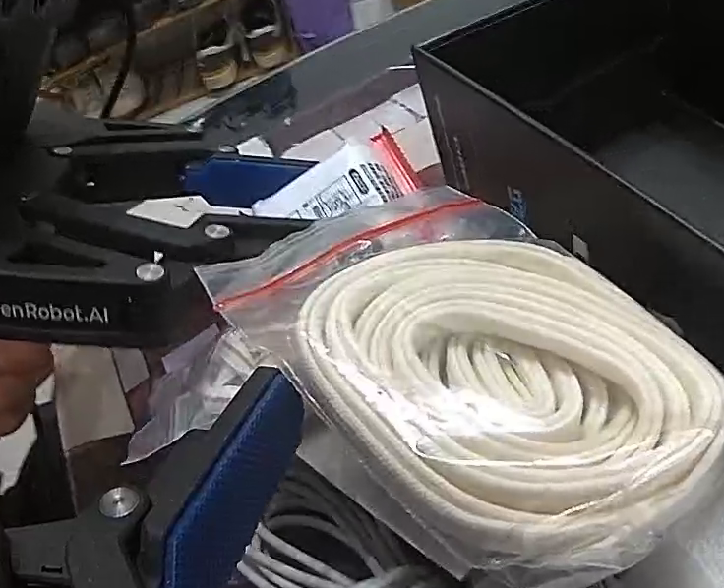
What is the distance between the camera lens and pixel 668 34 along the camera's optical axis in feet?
0.694

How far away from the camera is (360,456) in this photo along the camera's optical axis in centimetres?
10.6

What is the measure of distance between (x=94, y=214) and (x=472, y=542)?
12.6 centimetres

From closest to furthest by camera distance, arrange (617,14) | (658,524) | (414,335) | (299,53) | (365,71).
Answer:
(658,524)
(414,335)
(617,14)
(365,71)
(299,53)

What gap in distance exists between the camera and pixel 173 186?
214mm

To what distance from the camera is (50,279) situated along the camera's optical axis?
127 mm

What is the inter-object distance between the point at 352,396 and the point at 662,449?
0.054 m

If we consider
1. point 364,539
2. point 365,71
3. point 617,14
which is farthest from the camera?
point 365,71

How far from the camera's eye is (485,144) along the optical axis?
176 mm

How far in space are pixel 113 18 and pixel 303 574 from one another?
1380 mm

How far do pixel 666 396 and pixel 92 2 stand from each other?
4.779ft

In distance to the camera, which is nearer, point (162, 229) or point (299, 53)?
point (162, 229)

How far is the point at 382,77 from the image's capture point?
321 mm

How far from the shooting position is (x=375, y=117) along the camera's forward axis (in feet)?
0.974

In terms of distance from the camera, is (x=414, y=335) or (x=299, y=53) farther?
(x=299, y=53)

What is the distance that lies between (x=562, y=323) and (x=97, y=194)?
170 millimetres

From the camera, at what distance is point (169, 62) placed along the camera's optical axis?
1.392 metres

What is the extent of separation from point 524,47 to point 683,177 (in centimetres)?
8.0

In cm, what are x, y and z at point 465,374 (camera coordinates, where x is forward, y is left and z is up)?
(10.6, -1.8, -1.4)

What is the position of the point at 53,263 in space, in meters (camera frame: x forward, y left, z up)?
(0.141, 0.080, 0.005)

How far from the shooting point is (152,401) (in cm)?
22.3

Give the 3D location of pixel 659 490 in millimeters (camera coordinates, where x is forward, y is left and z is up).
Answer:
(86, -46, -34)

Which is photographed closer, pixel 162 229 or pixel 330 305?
pixel 330 305
